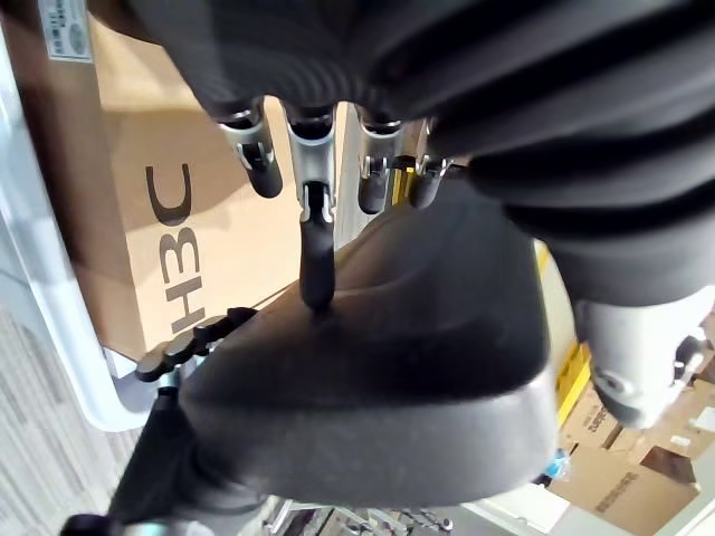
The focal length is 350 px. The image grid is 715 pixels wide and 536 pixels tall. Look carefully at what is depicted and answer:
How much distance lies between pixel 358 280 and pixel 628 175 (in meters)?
0.135

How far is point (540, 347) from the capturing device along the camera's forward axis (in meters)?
0.128

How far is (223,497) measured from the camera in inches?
6.45

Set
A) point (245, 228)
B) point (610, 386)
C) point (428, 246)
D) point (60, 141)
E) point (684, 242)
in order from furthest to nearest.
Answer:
point (245, 228) > point (60, 141) > point (428, 246) > point (610, 386) > point (684, 242)

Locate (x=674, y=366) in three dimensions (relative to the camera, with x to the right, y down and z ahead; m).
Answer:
(0.101, 0.026, 0.113)

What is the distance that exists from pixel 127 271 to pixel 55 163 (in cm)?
9.3

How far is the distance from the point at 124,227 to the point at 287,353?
20.2 centimetres

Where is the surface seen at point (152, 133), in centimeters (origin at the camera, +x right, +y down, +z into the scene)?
(-14.9, -10.9, 24.7)

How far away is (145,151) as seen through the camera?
251 mm

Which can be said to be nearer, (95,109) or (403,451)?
(403,451)

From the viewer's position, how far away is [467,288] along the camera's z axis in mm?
162

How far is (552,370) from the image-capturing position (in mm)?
130

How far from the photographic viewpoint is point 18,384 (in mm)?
707

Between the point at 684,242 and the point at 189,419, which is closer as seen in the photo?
the point at 684,242

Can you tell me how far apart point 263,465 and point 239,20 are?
15.5 cm

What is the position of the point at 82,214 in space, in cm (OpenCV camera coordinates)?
(-22.0, -5.7, 27.4)

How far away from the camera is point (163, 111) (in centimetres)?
24.5

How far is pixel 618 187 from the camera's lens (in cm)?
6.2

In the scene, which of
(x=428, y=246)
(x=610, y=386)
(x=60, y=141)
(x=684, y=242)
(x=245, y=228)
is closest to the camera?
(x=684, y=242)

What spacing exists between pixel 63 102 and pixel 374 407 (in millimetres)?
295

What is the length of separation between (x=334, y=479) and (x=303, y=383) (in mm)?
46

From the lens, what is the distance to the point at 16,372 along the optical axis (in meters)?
0.695

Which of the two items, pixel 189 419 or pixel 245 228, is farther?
pixel 245 228
